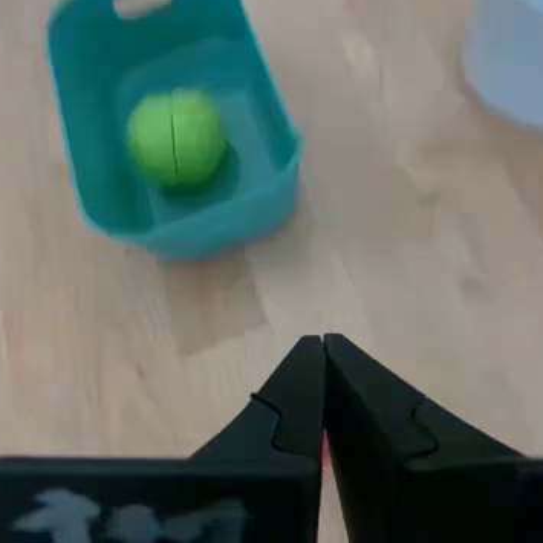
<question>With depth held fixed, what translation aligns the gripper with the green fruit at (175, 130)?</question>
<answer>Left: 5.9 centimetres; up: 3.5 centimetres.</answer>
<question>what depth is the green fruit at (175, 130) at</question>
<answer>24.5 centimetres.</answer>
